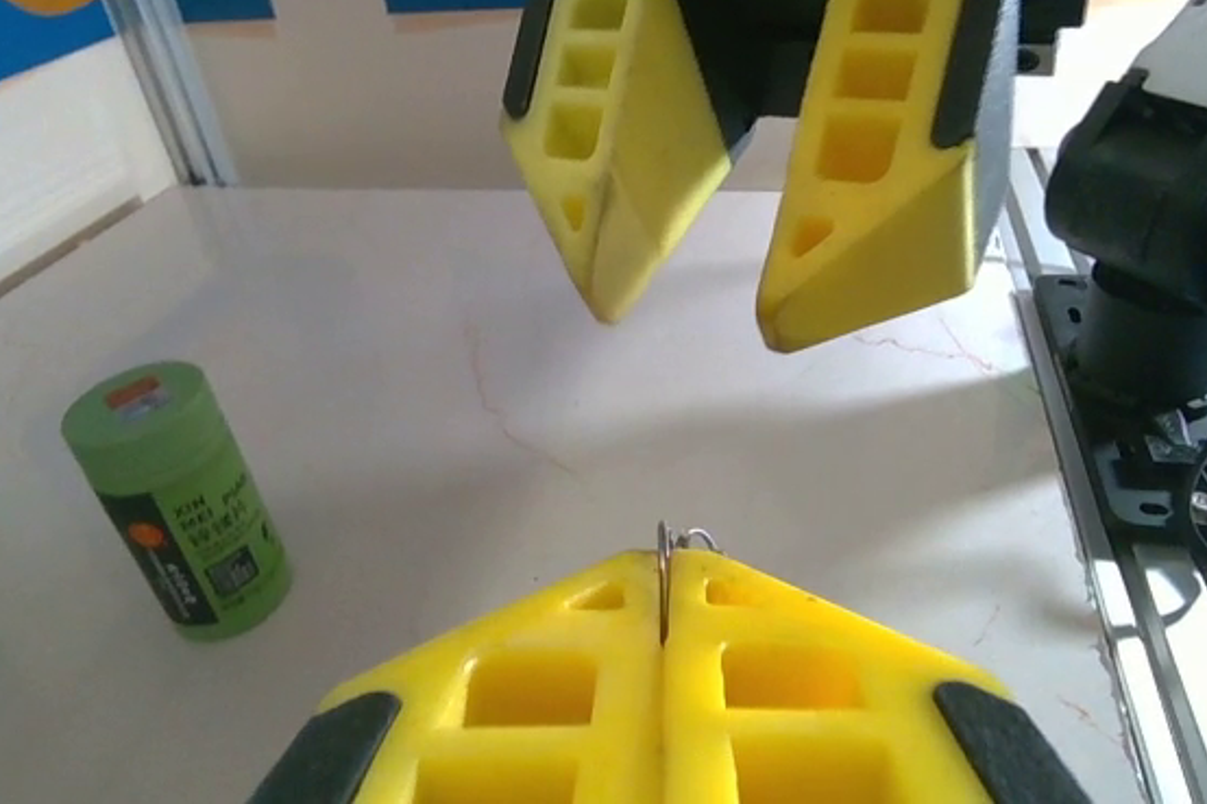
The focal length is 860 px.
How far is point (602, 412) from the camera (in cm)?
45.0
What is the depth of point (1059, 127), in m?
0.676
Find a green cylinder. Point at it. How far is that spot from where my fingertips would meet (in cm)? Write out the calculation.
Where the fingertips would meet: pixel (667, 598), depth ≈ 9.4 cm
Green cylinder: pixel (151, 439), depth ≈ 30.0 cm
Forward = object depth − fingertip depth = 30.0 − 9.4 = 20.6 cm
Right of the fingertips ≈ -17.9 cm
Down from the fingertips ≈ 2.1 cm
Straight-line distance = √(forward² + right² + down²) = √(20.6² + (-17.9)² + 2.1²) = 27.4 cm
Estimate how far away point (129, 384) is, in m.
0.321
